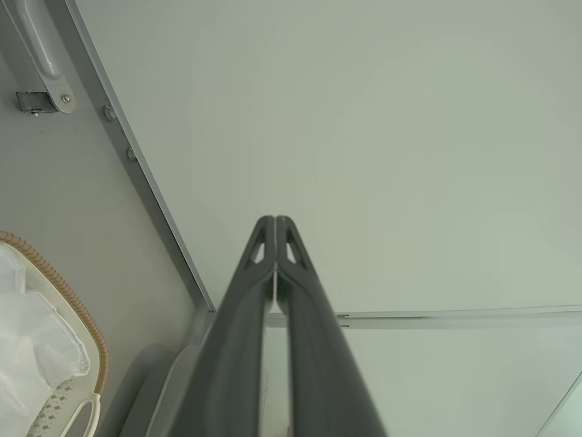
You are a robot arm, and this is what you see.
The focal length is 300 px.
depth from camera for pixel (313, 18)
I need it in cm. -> 46.3 cm
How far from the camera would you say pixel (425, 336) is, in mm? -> 884 mm
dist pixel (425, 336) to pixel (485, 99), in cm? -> 66.1 cm
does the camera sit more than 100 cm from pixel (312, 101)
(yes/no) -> No
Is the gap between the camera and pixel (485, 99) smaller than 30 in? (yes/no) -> Yes
